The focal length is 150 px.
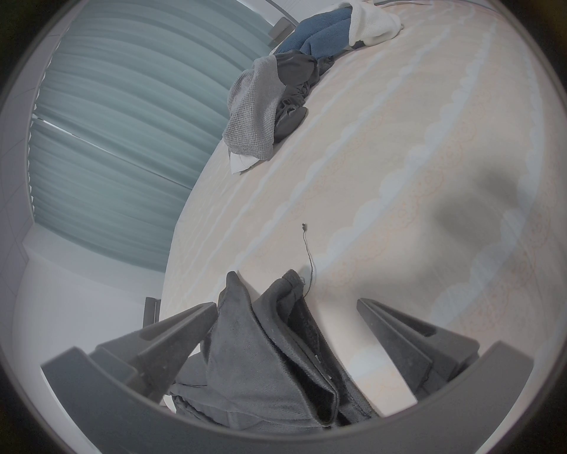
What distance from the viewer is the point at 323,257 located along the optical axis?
11.7cm

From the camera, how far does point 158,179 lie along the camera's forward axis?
126.3cm

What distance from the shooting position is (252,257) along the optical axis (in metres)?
0.185

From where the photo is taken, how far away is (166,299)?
614mm

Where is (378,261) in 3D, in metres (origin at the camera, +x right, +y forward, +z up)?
(0.060, 0.086, -0.022)

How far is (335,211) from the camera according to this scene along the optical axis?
0.122 metres

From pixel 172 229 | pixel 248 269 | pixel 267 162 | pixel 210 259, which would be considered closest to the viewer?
pixel 248 269

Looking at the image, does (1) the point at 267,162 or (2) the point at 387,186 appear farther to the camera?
(1) the point at 267,162

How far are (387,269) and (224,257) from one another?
230 mm

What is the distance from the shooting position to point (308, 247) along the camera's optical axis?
131 mm

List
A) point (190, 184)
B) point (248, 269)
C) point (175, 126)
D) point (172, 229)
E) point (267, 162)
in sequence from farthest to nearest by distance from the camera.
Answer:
point (172, 229), point (190, 184), point (175, 126), point (267, 162), point (248, 269)

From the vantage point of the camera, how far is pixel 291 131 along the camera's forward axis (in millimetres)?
221

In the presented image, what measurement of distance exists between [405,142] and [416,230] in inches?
2.83

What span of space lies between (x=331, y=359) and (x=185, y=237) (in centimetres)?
70.0

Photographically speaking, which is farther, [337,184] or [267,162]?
[267,162]

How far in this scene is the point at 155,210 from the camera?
147.5cm

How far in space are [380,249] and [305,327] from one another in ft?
0.254

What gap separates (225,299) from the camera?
0.186 m

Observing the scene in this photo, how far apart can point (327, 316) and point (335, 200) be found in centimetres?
9.1

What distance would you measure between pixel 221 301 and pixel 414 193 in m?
0.239

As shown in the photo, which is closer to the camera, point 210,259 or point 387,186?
point 387,186

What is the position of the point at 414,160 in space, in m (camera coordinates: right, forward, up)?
(0.094, 0.084, 0.048)

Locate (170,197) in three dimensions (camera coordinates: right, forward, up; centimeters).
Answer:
(-124.8, 145.3, 32.1)
